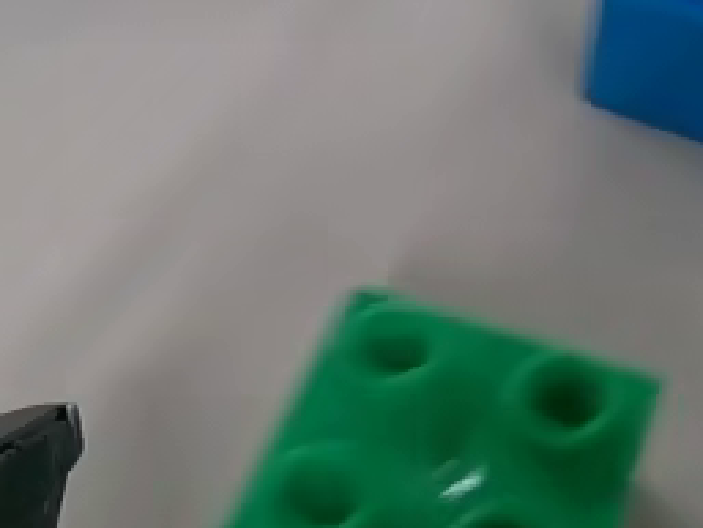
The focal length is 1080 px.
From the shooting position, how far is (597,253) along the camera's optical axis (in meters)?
0.134

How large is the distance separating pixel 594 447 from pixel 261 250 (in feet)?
0.189

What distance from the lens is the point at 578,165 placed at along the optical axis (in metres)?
0.143

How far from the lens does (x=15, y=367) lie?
127mm

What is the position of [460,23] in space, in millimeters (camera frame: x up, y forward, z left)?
(35, 161, -16)

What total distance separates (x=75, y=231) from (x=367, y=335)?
0.055 m

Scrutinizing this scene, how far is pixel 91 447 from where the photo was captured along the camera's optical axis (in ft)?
0.391

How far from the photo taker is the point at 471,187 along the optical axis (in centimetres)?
14.2

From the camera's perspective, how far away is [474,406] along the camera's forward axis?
0.098 meters

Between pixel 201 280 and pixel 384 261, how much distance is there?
23 mm

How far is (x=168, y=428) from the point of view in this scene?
120mm

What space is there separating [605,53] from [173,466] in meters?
0.077

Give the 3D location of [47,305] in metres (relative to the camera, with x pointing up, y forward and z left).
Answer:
(-0.005, 0.133, 0.037)

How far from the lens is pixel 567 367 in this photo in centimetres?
9.8

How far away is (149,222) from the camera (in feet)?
0.462

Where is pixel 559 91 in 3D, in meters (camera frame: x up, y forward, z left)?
(0.024, 0.152, -0.029)
